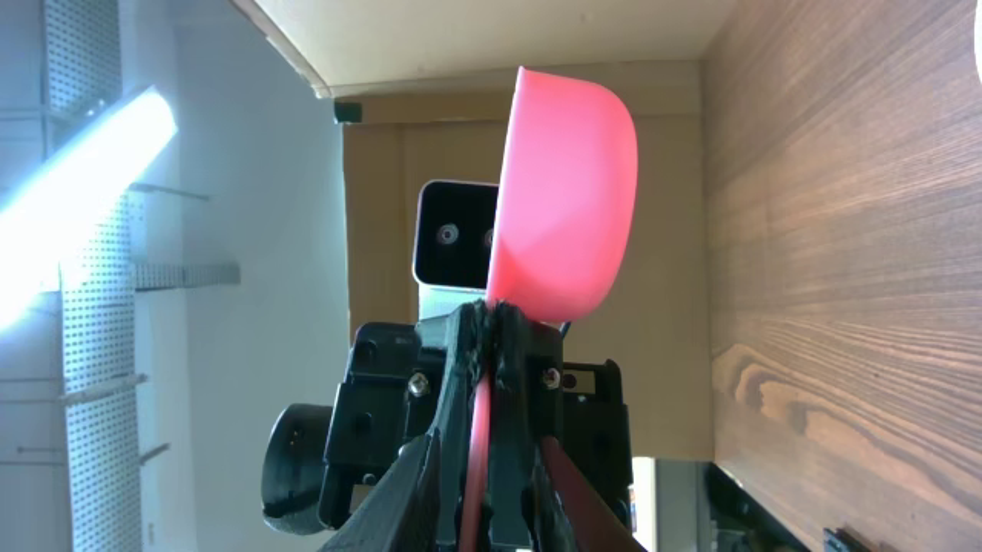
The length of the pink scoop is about 6.1 cm.
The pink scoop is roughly 3.2 cm across.
